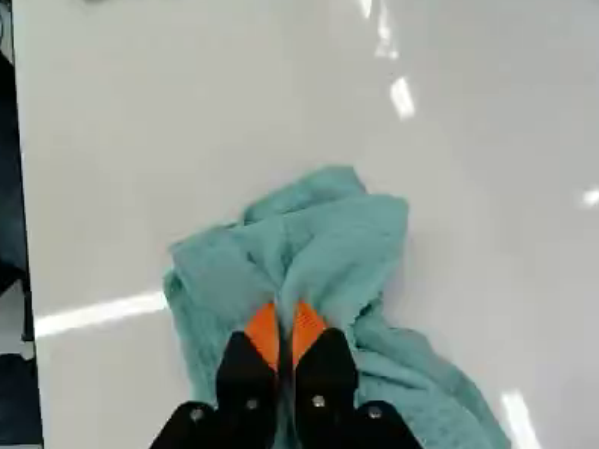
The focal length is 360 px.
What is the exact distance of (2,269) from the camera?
23.05 inches

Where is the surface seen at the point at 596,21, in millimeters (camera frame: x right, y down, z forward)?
(229, -155, 298)

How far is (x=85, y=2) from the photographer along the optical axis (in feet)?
1.033

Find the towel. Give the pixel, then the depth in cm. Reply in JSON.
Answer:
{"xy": [437, 423], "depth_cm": 19.3}

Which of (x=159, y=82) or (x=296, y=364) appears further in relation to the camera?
(x=159, y=82)

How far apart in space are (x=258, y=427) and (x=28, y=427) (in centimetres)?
62.3

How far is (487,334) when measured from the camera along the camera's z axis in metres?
0.225

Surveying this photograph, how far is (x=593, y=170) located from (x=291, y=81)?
22.1cm

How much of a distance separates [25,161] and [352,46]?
26.6 cm

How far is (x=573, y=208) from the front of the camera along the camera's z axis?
0.822 feet

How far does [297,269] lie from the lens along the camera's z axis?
19.1 centimetres

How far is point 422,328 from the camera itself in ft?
0.744

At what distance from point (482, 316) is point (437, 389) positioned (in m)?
0.060

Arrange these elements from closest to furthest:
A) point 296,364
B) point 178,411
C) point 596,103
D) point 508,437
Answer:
point 178,411
point 296,364
point 508,437
point 596,103

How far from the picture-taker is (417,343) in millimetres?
207

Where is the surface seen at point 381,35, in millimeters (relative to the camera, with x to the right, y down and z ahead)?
(63, -145, 297)

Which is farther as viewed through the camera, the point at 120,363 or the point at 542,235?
the point at 542,235

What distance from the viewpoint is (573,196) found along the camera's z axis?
0.253 meters
